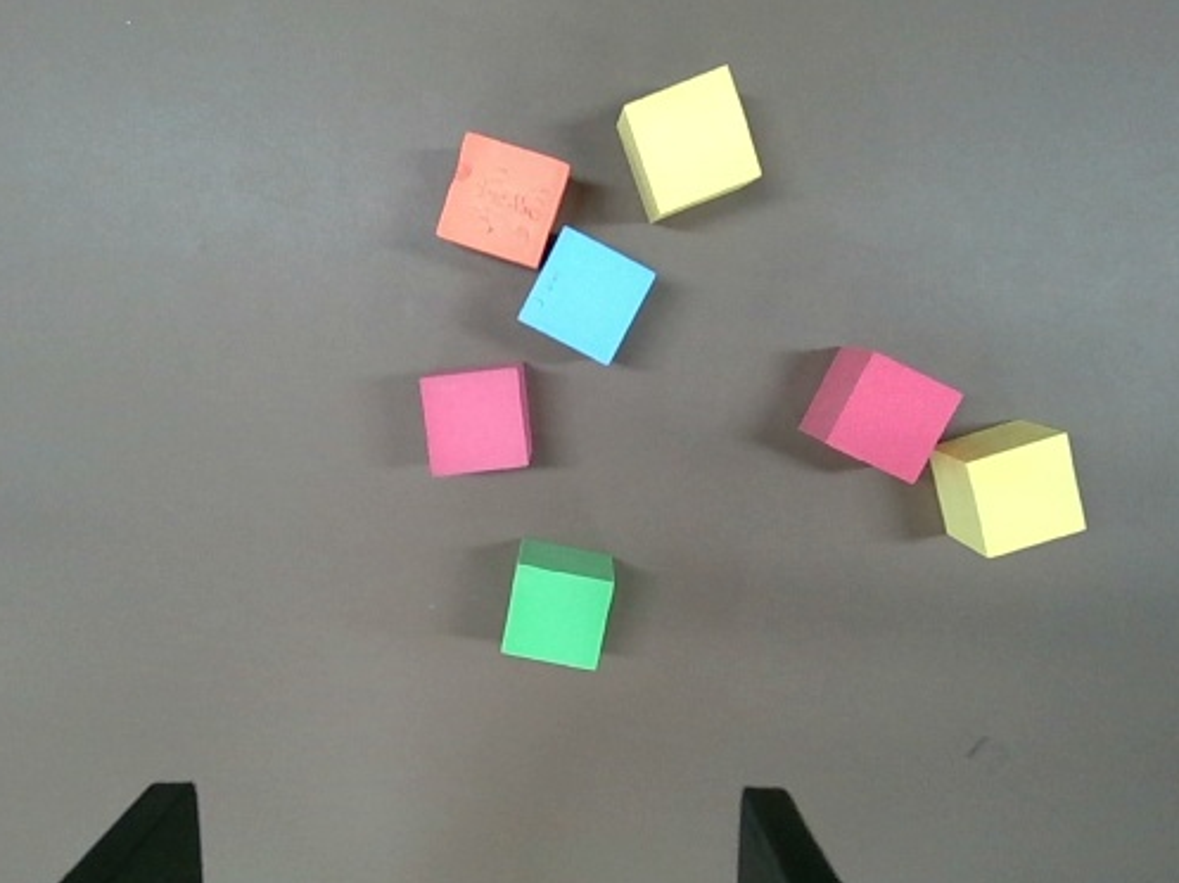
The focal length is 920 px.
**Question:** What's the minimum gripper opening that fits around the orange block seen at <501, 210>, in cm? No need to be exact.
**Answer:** 6 cm

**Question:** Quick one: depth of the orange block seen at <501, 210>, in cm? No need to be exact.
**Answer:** 53 cm

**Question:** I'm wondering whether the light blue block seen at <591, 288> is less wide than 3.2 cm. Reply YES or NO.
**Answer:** NO

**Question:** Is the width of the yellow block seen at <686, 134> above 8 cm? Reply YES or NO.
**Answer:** NO

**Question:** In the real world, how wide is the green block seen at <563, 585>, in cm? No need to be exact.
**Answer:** 6 cm

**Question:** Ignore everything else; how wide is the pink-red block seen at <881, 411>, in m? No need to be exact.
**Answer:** 0.08 m

